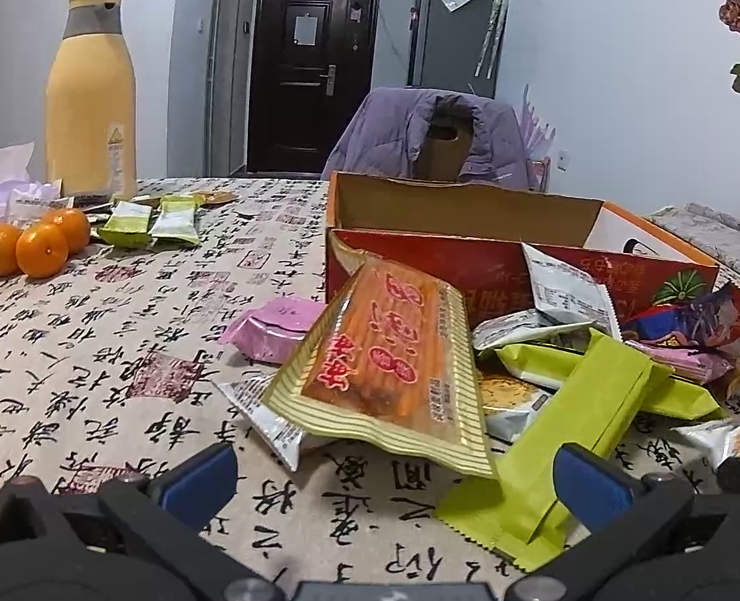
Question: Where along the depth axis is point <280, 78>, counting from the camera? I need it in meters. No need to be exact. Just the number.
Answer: 4.49

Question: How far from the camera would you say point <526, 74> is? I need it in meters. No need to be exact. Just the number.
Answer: 2.46

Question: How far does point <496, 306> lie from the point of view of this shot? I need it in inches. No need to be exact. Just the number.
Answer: 14

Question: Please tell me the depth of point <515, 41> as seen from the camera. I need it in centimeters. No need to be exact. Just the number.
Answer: 264

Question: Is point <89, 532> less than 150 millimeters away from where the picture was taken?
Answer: Yes.

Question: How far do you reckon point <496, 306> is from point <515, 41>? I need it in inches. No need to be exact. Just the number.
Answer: 114

